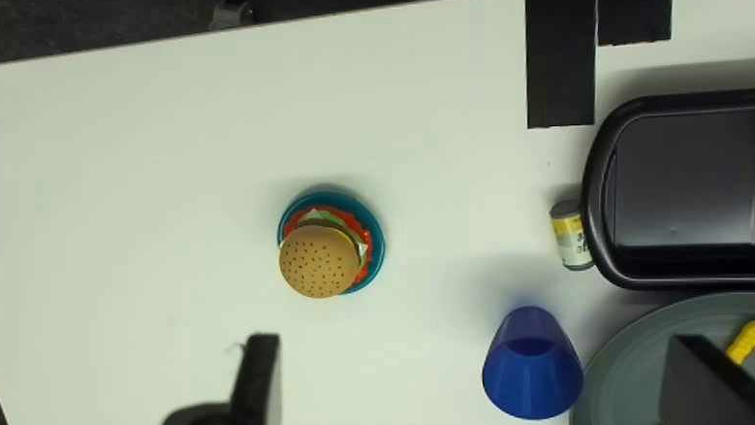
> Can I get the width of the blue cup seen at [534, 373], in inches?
3.1 in
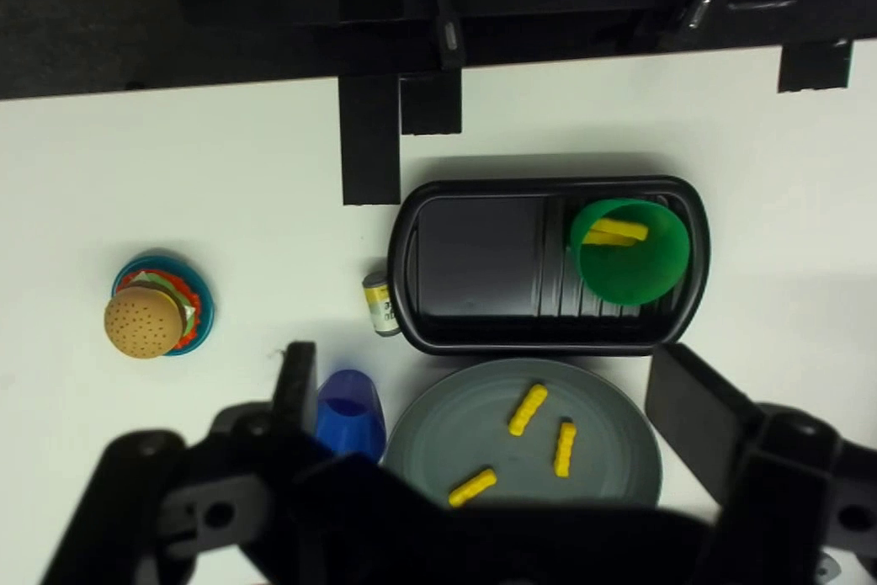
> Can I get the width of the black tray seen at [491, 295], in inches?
6.0 in
